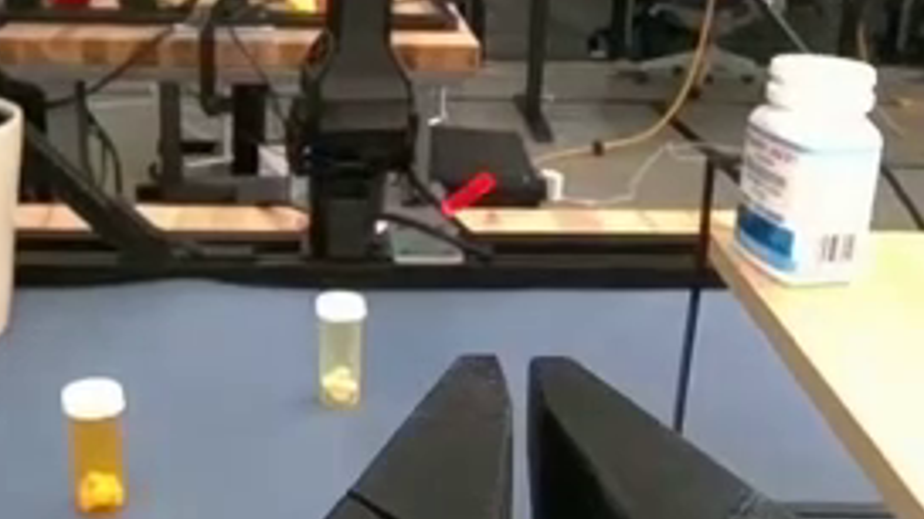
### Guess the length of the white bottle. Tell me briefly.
Roughly 87 mm.

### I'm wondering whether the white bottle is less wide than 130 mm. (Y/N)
Y

